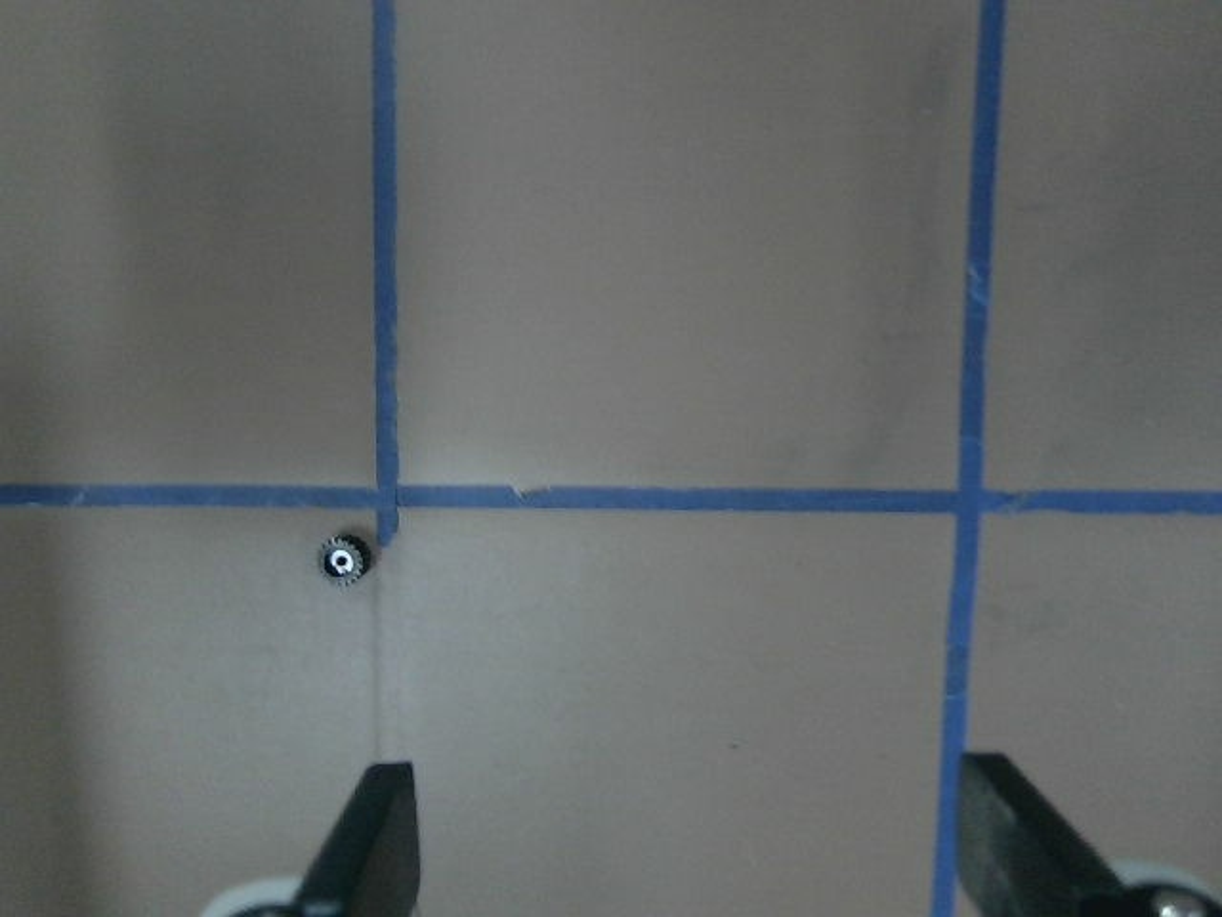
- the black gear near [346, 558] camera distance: 15.0 inches
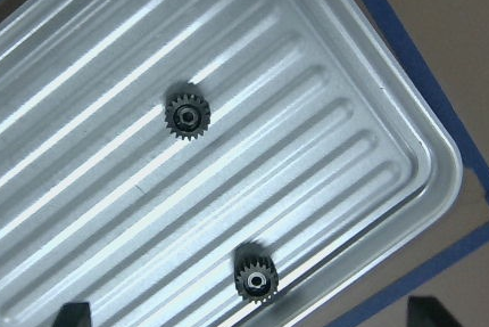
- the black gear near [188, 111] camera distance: 9.5 inches
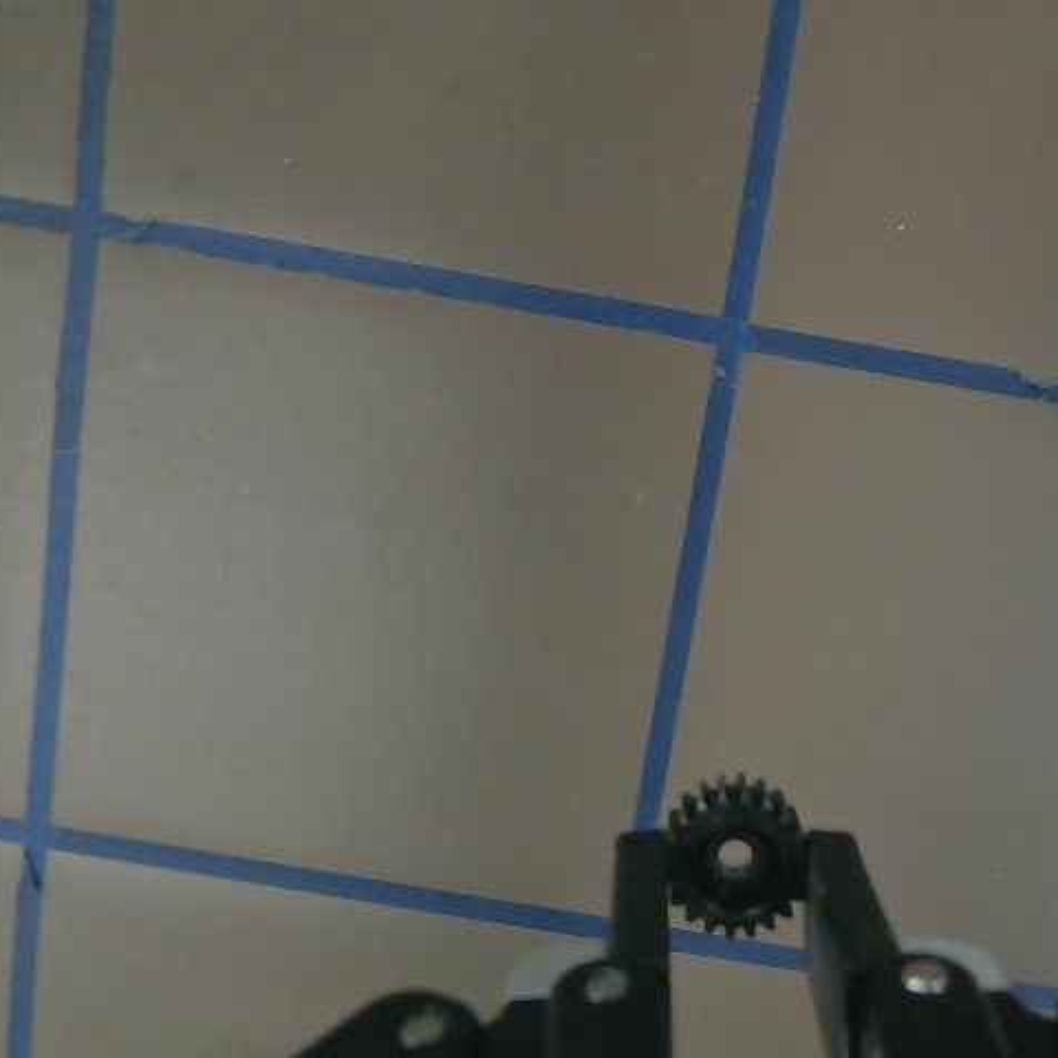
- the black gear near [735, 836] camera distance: 6.1 inches
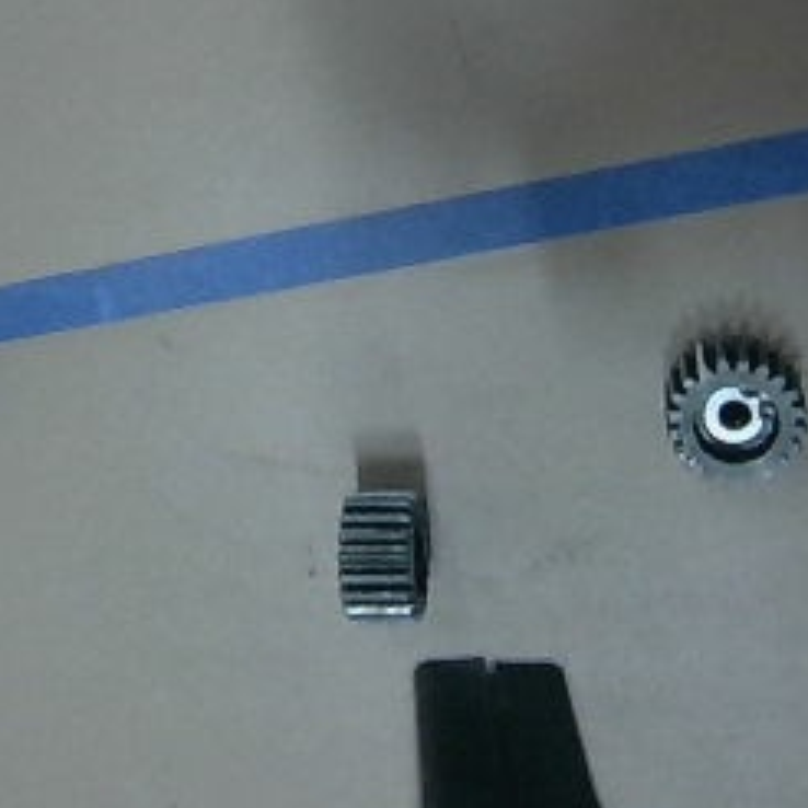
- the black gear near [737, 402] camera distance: 10.1 inches
